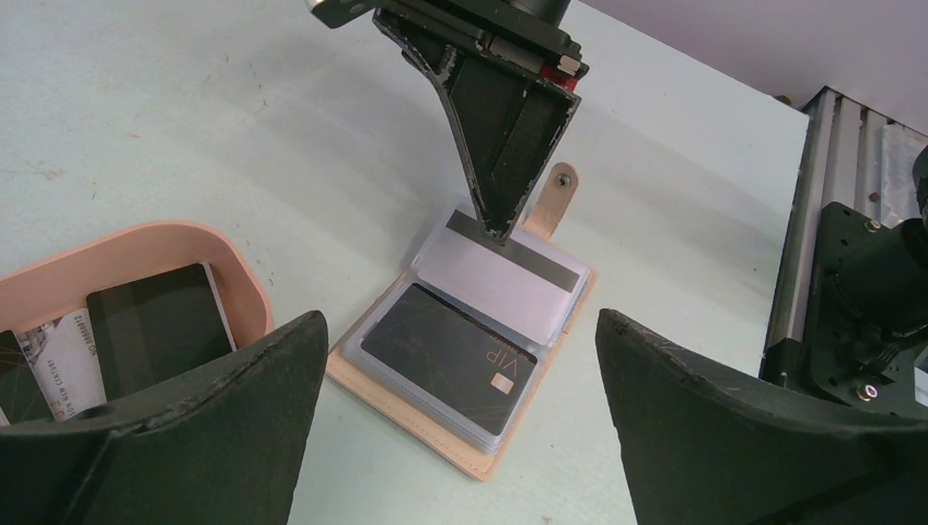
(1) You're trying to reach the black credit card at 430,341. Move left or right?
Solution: The answer is left.
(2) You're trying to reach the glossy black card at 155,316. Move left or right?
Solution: The answer is left.
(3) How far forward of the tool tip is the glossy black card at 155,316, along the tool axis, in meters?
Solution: 0.048 meters or so.
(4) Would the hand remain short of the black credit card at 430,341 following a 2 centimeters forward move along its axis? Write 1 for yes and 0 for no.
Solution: 1
